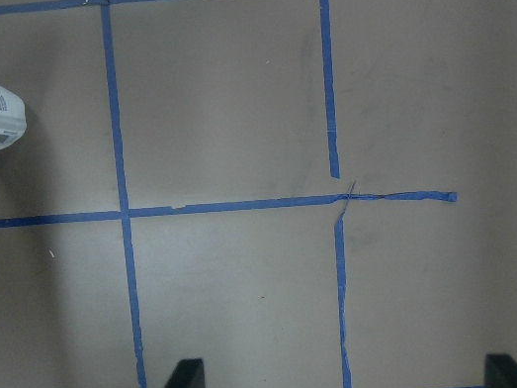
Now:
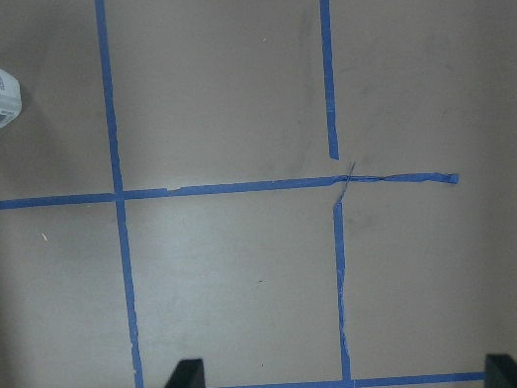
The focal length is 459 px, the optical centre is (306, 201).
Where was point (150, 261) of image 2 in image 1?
[155, 278]
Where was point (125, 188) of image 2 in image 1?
[130, 206]
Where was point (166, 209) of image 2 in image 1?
[171, 227]
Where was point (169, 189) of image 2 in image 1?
[174, 207]
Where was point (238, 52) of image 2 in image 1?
[241, 74]
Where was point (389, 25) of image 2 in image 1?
[389, 47]
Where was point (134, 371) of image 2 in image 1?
[139, 386]
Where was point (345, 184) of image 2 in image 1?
[346, 202]
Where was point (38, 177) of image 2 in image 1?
[45, 196]
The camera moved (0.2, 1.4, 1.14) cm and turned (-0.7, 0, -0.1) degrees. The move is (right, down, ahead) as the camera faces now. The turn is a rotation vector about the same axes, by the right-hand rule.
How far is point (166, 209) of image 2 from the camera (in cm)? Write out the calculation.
In image 1: (171, 227)
Lens distortion: small
Corrected for the turn = (171, 227) rotated by (0.7, 0, 0.1) degrees = (171, 221)
Parallax in y = 221 - 209 = 12 px
Pixels from centre = 221 - 201 = 20 px
Depth = (focal length * move down - pixels from centre * move ahead) / parallax = (459 * 1.4 - 20 * 1.14) / 12 = (642.6 - 22.8) / 12 = 619.8 / 12 = 51.6 cm
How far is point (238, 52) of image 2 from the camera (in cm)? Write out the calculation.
In image 1: (241, 74)
Lens distortion: small
Corrected for the turn = (241, 74) rotated by (0.7, 0, 0.1) degrees = (241, 68)
Parallax in y = 68 - 52 = 16 px
Pixels from centre = 68 - 201 = -133 px
Depth = (focal length * move down - pixels from centre * move ahead) / parallax = (459 * 1.4 - (-133) * 1.14) / 16 = (642.6 - (-151.62)) / 16 = 794.22 / 16 = 49.6 cm
